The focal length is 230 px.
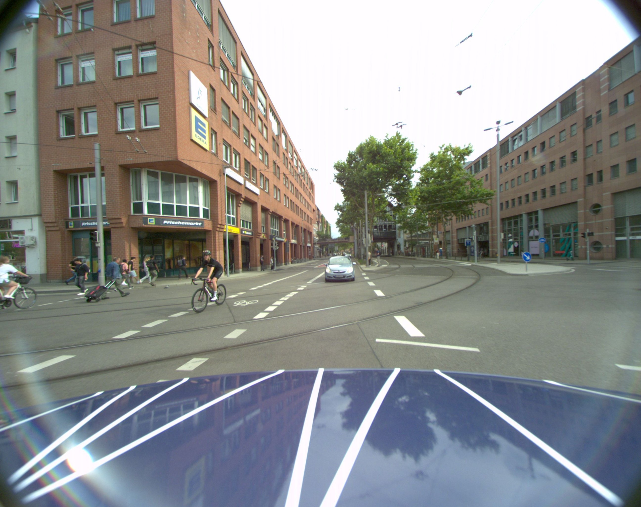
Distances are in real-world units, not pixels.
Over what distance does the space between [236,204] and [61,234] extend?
11.5 m

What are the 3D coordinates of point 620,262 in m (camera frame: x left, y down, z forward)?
(-28.64, 0.64, 21.58)

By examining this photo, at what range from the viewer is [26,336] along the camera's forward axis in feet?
17.2

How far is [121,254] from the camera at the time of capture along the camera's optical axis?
1402 centimetres

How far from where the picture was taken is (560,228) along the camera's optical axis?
28.6m

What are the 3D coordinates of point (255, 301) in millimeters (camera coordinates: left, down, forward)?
(2505, 1695, 8489)

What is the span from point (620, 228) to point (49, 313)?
136ft

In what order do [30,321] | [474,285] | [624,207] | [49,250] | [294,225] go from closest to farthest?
[30,321], [474,285], [49,250], [624,207], [294,225]

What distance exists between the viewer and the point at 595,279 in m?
11.4

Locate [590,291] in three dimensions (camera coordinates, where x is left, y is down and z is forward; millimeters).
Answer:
(-9906, 1315, 8293)

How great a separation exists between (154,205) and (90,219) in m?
4.15

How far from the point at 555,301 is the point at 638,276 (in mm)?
10427

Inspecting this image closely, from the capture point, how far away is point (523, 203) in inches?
1342

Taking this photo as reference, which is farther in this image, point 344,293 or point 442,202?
point 442,202

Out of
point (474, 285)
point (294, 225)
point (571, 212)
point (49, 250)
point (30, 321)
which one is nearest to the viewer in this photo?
point (30, 321)

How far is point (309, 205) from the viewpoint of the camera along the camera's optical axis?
185 feet

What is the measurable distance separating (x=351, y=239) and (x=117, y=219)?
61.5m

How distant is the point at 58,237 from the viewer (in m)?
14.7

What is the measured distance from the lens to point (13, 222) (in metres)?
14.9

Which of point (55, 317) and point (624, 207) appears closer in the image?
point (55, 317)

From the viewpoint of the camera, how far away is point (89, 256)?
1491 centimetres

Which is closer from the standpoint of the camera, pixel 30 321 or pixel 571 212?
pixel 30 321

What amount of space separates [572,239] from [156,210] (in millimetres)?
42808
